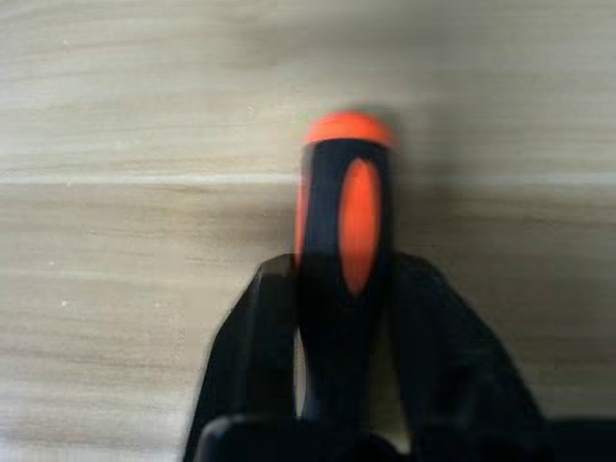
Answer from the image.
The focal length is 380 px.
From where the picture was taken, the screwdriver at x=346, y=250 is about 0.09 m away.
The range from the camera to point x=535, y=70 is 0.12 m.
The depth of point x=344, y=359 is 0.09 m.
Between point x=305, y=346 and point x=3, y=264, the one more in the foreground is point x=305, y=346.
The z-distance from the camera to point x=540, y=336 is 0.10 m.
